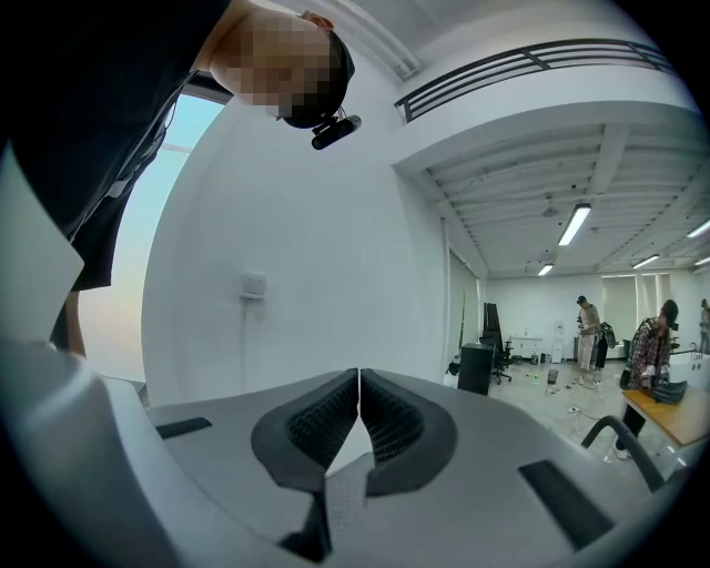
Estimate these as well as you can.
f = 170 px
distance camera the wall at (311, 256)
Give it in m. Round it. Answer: 0.71 m.
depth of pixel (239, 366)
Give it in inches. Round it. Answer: 19 in.
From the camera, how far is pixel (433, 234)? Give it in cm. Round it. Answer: 167 cm.
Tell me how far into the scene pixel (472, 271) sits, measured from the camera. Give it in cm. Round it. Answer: 376 cm.
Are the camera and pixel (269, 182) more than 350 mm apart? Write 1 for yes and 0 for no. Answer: 1
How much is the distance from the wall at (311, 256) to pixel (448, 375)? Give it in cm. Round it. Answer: 298 cm.
